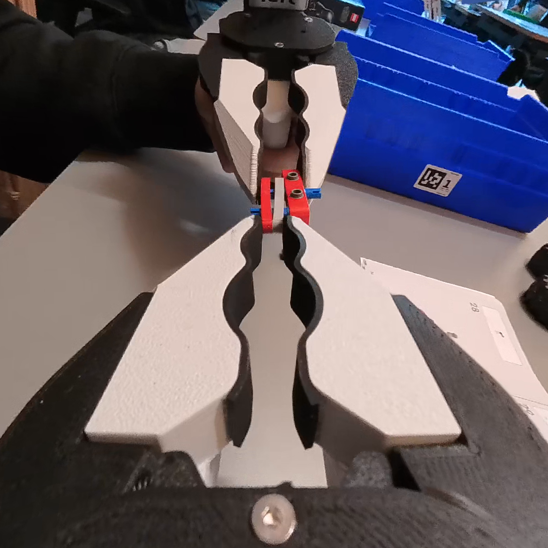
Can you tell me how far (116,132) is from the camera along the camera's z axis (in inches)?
11.90

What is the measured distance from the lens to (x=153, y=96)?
28.9 cm

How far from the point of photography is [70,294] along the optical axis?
8.76 inches

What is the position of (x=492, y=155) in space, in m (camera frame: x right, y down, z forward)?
(0.217, -0.119, 0.371)

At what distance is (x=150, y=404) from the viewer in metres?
0.070

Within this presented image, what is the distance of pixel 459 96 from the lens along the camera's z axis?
0.513 meters

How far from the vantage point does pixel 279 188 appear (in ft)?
0.535

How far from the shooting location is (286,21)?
0.236m

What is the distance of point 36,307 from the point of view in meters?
0.211

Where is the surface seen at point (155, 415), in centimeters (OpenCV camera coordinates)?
(-2.1, 2.4, 6.8)

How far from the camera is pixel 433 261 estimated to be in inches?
13.77

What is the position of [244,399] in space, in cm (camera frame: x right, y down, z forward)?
(-0.6, 2.4, 7.6)

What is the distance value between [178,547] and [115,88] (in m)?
0.318
